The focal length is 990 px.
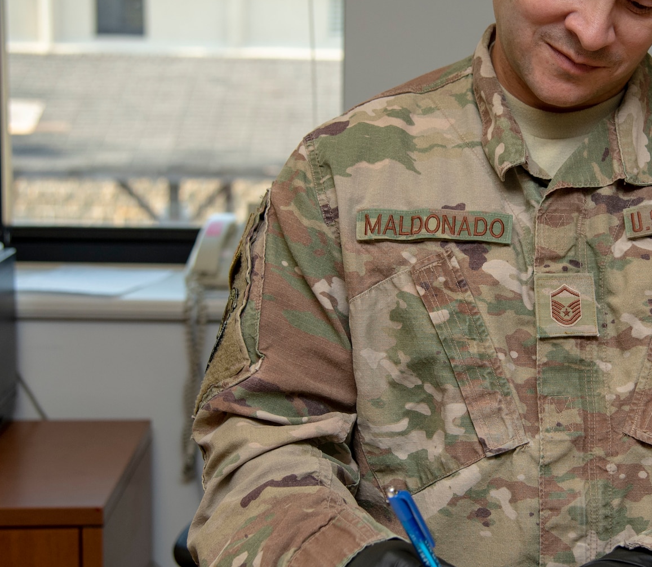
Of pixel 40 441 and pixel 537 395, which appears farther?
pixel 40 441

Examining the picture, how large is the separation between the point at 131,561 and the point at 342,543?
3.96 feet

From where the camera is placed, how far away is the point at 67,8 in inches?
93.8

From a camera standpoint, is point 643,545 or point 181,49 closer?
point 643,545

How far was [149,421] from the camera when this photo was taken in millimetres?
2062

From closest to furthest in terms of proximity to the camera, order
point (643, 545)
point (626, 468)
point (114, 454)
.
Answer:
point (643, 545)
point (626, 468)
point (114, 454)

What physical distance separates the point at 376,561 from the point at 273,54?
1.83m

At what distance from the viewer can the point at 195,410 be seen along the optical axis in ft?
3.23

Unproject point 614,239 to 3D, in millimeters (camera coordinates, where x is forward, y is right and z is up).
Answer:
(994, 294, 45)

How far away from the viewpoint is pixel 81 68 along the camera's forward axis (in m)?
2.40

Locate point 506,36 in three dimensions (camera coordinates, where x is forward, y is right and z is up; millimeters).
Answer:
(1000, 185, 253)

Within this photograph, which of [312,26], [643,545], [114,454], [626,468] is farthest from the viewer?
[312,26]

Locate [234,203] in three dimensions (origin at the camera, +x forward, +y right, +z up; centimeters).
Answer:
(242, -22, 20)

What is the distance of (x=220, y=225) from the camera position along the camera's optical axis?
2102 mm

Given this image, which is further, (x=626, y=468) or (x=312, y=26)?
(x=312, y=26)

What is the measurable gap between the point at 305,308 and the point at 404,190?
0.16 meters

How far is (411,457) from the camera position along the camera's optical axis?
1.02m

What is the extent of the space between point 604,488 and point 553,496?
53mm

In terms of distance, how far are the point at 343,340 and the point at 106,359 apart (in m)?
1.17

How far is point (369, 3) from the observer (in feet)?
6.39

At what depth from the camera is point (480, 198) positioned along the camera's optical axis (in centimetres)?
102

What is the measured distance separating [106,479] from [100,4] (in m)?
1.23

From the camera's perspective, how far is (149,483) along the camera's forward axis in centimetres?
207
